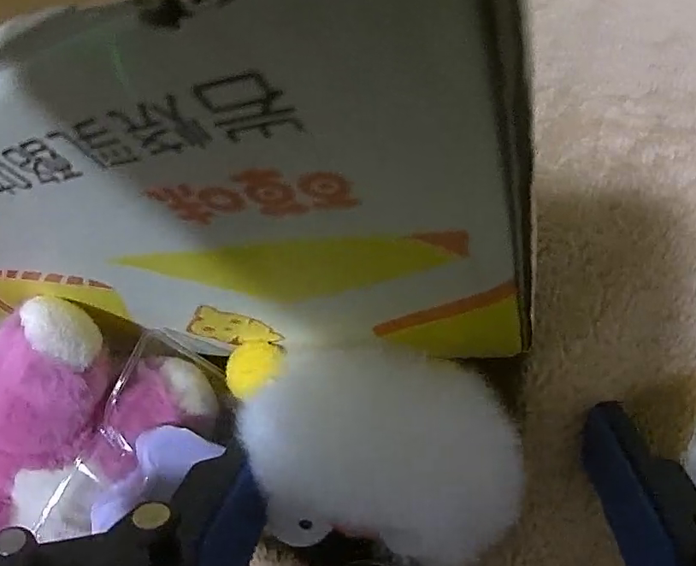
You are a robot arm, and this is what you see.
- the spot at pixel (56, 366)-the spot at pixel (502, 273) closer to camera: The spot at pixel (502, 273).
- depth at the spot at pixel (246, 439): 10 cm.
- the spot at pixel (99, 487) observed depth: 11 cm.
